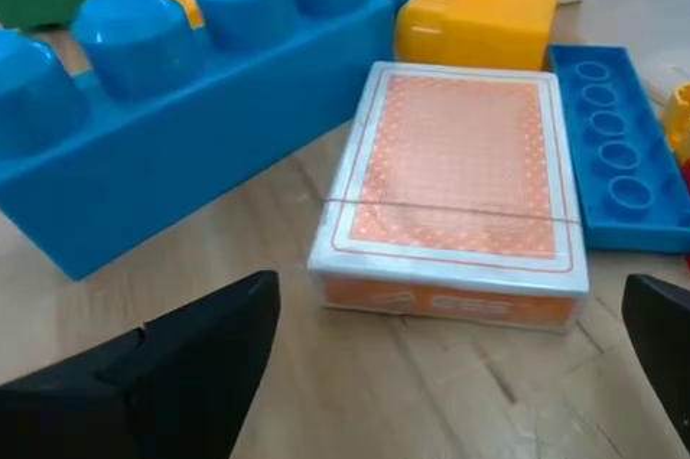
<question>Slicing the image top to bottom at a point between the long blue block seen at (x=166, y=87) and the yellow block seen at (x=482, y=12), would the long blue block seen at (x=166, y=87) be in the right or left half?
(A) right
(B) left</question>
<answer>(B) left</answer>
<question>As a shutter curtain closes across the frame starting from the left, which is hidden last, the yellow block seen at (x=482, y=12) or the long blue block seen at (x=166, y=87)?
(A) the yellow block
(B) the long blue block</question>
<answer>(A) the yellow block</answer>
